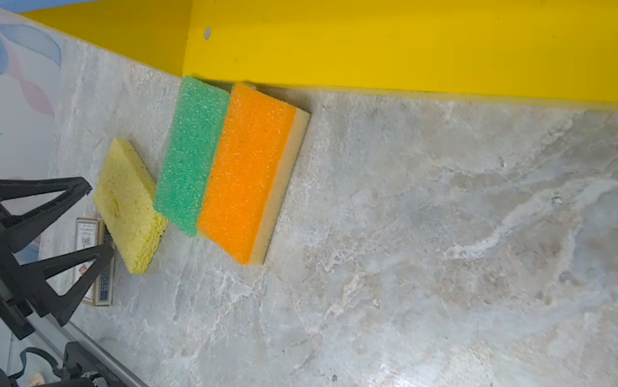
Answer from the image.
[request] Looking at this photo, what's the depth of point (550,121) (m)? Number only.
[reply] 0.200
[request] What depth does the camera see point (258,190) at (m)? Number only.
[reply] 0.322
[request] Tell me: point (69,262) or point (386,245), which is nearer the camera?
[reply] point (386,245)
